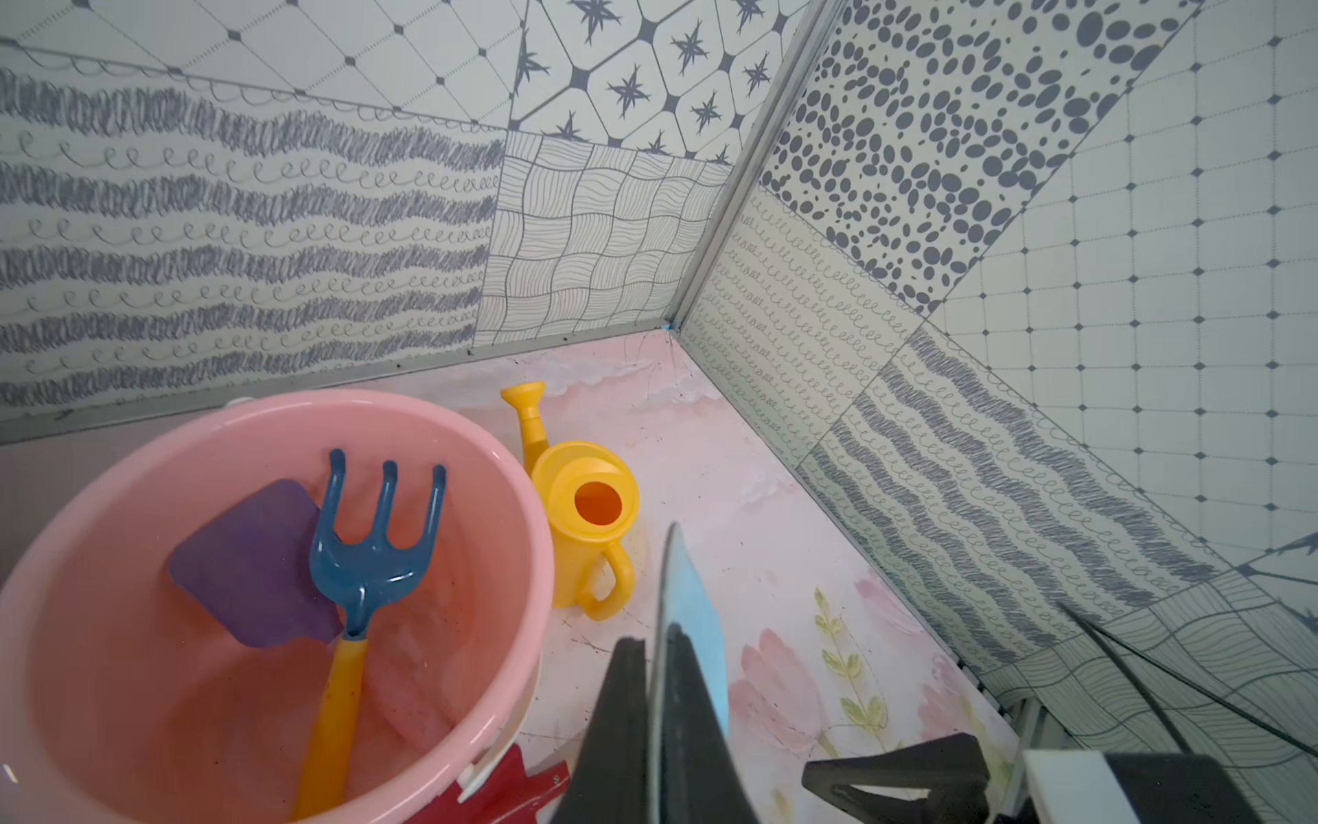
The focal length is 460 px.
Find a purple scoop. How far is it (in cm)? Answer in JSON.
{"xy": [248, 564], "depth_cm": 27.6}
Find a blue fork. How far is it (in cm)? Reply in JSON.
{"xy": [372, 551], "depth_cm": 30.6}
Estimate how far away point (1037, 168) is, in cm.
48.2
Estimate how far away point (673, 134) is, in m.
0.602
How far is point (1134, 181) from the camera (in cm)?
43.4
